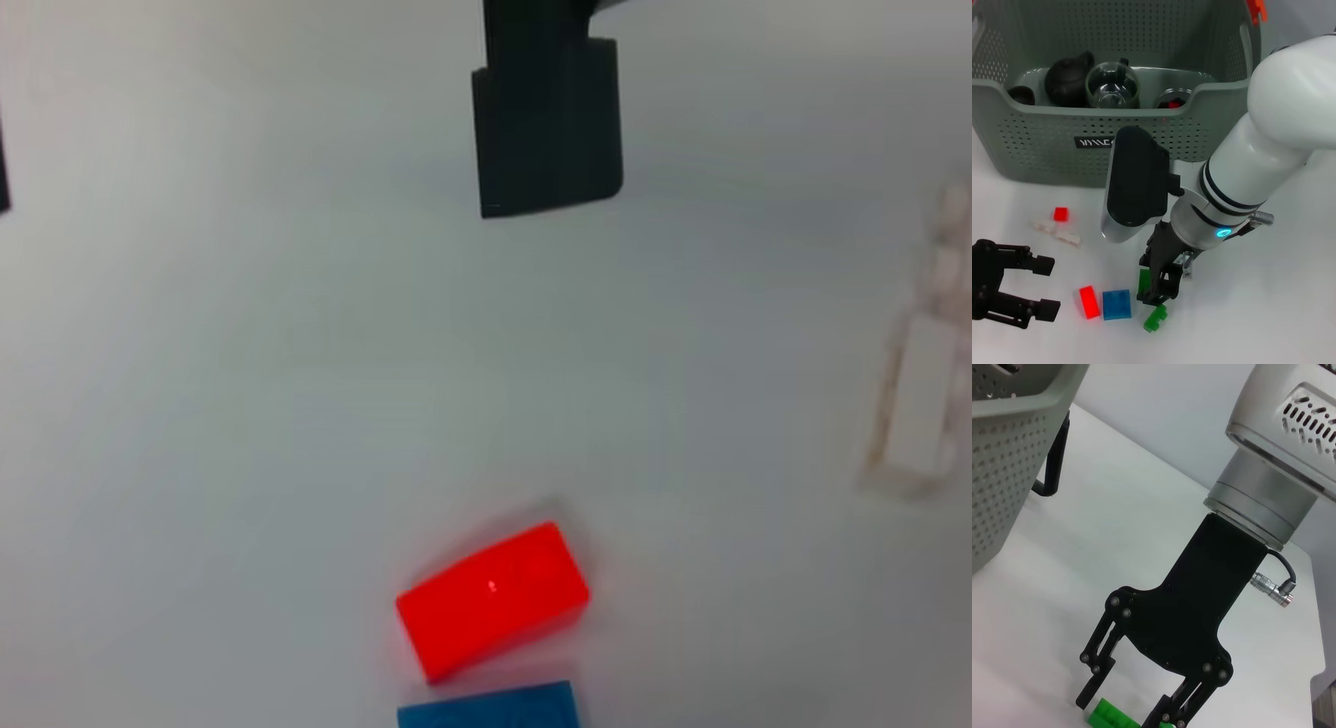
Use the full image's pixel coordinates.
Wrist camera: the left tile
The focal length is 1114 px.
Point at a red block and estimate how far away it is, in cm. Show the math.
Pixel: (494, 597)
Edges: (408, 638), (577, 564)
Size in pixels = √((577 − 408)² + (638 − 564)²) = 184 px
Actual size ≈ 3.2 cm
Depth = focal length × actual size / size in pixels = 1114 × 3.2 / 184 = 19.4 cm
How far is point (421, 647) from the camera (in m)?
0.193
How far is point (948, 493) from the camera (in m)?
0.212
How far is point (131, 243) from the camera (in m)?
0.232
